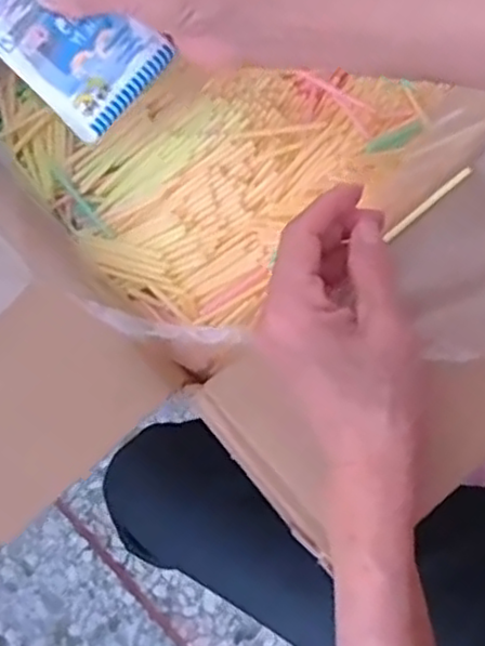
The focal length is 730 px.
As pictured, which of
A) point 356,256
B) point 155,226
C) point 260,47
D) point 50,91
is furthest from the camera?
point 155,226

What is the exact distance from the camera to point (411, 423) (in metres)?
0.309

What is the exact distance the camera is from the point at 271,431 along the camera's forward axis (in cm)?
39.5

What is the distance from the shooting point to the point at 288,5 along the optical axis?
345 mm

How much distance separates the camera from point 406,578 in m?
0.305

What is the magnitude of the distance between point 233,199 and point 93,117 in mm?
96

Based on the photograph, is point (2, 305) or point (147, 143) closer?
point (2, 305)

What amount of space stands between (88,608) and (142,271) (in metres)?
0.801

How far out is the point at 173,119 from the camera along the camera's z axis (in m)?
0.461

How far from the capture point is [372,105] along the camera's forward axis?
464mm

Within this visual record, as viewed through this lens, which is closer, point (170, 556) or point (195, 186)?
point (195, 186)

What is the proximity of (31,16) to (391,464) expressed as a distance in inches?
11.83

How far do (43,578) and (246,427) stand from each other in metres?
0.828

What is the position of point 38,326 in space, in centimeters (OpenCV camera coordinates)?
(-11.3, 0.2, 41.0)

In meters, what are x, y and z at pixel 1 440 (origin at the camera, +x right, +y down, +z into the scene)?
(-0.130, 0.064, 0.401)

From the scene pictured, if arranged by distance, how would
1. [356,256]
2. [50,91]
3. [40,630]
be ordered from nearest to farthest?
[356,256]
[50,91]
[40,630]

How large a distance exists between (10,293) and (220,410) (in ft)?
0.438

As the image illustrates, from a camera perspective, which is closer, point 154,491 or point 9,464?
point 9,464

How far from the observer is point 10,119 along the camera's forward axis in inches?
18.97

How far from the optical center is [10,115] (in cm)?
48.1

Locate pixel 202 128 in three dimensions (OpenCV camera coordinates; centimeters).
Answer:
(-2.5, -12.2, 45.5)

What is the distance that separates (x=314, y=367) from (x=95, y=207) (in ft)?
0.737

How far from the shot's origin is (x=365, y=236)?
1.108 feet
